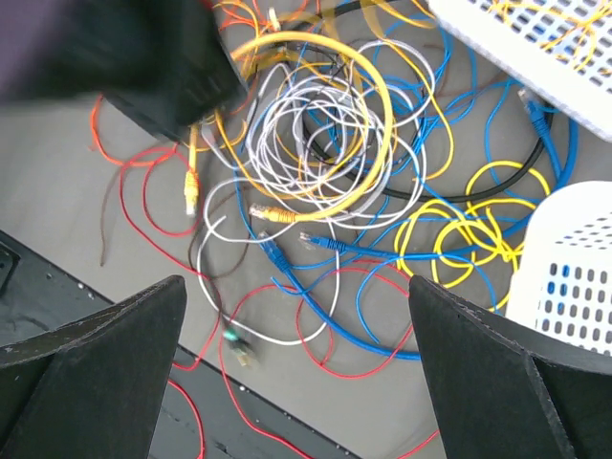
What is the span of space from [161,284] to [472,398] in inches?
3.93

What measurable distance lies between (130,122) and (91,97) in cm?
24.2

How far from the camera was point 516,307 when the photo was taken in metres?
0.226

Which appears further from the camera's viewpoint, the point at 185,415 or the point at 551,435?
the point at 185,415

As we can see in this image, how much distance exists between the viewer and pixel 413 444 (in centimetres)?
32.9

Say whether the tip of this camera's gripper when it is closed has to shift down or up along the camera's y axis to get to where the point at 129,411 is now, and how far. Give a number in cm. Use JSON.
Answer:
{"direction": "down", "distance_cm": 2.8}

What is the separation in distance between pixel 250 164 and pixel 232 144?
0.028m

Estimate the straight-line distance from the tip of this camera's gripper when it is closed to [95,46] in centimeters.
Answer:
13.2

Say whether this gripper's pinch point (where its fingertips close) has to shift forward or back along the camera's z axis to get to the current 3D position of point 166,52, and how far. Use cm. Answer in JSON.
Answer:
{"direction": "forward", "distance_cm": 3.8}

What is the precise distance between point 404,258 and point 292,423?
7.26 inches

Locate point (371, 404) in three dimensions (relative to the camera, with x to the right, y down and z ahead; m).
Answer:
(0.060, 0.156, 0.337)

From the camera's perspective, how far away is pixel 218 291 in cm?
36.8

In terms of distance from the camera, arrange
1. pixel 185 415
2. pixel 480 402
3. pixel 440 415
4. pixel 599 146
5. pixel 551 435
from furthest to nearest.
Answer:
1. pixel 185 415
2. pixel 599 146
3. pixel 440 415
4. pixel 480 402
5. pixel 551 435

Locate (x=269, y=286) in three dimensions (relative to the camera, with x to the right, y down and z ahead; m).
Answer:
(-0.035, 0.051, 0.359)

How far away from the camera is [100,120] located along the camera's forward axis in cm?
40.1

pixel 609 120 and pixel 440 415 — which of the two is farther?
pixel 609 120

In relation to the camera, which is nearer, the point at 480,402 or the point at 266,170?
the point at 480,402

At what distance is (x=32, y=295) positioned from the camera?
398 mm

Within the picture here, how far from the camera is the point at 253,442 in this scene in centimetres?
35.0

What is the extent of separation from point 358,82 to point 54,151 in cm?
33.5

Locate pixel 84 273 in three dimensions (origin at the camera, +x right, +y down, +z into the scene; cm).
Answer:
(-23.5, 4.4, 39.4)

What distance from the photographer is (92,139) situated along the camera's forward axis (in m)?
0.402

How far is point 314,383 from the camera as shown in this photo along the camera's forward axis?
0.347m

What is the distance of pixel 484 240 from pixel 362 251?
10.5 centimetres

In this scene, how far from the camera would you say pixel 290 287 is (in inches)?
13.98

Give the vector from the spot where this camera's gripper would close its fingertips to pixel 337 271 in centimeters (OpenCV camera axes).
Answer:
(3.3, 1.5, 19.8)

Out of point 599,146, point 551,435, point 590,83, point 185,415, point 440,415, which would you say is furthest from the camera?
point 185,415
